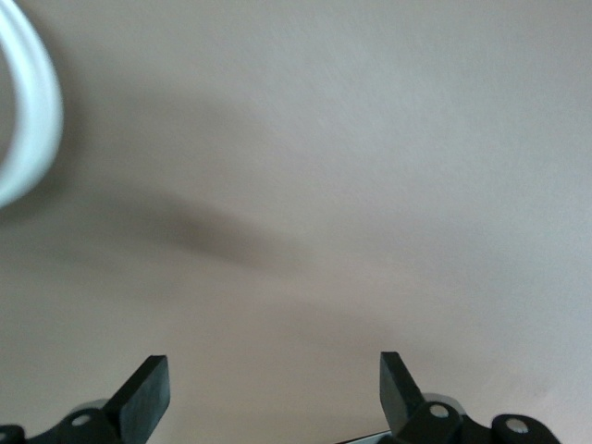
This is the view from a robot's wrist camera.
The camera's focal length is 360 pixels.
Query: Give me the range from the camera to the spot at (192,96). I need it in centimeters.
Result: Approx. 22.7 centimeters
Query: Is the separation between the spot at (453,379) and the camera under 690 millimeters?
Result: Yes
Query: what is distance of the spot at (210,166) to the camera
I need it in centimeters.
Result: Approx. 24.4 centimeters
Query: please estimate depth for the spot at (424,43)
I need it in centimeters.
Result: Approx. 24.0 centimeters
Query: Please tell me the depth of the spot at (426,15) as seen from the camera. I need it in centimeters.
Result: Approx. 23.4 centimeters
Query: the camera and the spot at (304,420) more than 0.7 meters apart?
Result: No
